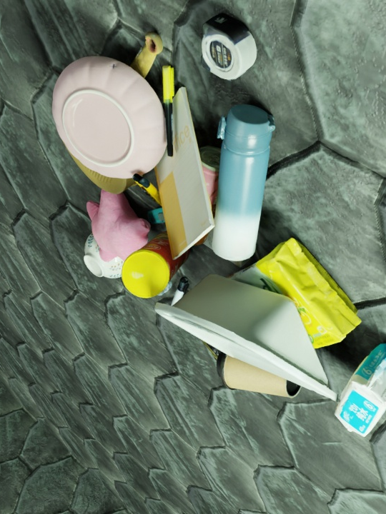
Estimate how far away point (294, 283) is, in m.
0.961
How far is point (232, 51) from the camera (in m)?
0.767
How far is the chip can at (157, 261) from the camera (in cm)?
104.6
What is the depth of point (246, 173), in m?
0.842
